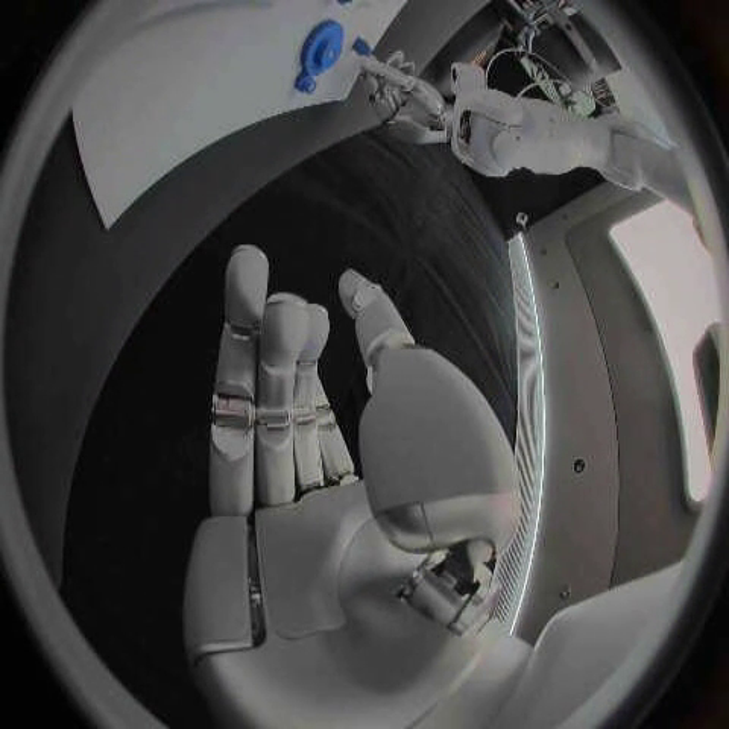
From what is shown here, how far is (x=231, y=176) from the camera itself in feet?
0.615

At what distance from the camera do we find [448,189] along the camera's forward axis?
147.7cm

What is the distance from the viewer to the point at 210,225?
0.213 meters

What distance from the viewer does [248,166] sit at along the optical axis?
202mm

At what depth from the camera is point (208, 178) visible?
15.4cm
